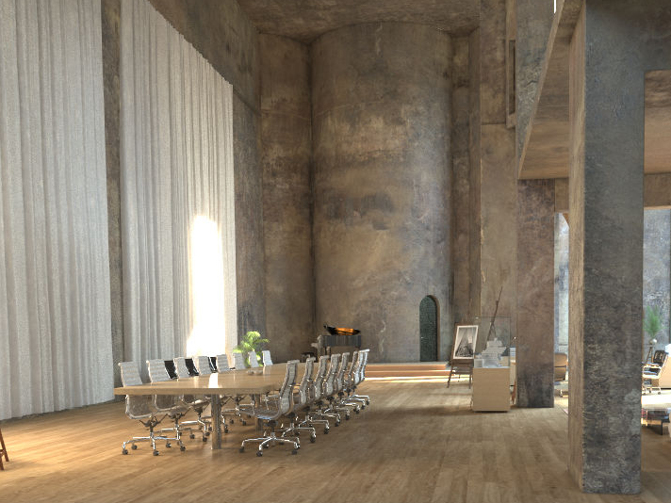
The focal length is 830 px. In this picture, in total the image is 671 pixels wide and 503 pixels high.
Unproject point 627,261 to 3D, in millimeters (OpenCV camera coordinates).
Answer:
(2266, 79, 6490)

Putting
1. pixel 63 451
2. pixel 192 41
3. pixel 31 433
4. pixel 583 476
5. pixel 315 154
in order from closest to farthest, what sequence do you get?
pixel 583 476
pixel 63 451
pixel 31 433
pixel 192 41
pixel 315 154

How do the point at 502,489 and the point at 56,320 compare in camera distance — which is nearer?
the point at 502,489

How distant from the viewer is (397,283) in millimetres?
28043

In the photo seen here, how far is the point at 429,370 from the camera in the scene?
993 inches

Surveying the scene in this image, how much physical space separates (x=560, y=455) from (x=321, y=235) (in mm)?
21508

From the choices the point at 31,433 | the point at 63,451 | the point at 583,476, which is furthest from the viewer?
the point at 31,433

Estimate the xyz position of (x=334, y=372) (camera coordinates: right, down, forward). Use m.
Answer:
(-0.02, 1.74, 11.87)

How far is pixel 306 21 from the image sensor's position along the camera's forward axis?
94.5ft

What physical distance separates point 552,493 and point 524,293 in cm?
797

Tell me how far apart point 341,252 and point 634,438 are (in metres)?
22.5

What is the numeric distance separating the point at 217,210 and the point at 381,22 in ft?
31.2

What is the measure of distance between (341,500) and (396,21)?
80.7ft

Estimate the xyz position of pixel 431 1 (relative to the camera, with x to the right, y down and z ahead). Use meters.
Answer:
(2.97, -7.61, 27.32)

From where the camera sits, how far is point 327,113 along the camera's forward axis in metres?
29.6

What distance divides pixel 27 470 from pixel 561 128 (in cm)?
751

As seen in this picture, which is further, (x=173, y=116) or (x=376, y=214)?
(x=376, y=214)

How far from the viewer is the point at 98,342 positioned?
622 inches

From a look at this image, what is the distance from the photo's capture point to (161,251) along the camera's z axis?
19282 mm

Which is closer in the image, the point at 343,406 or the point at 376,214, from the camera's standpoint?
the point at 343,406

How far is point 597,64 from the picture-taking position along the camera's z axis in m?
6.68

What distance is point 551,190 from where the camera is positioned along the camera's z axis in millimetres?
14207

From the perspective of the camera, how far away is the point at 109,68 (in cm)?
1763
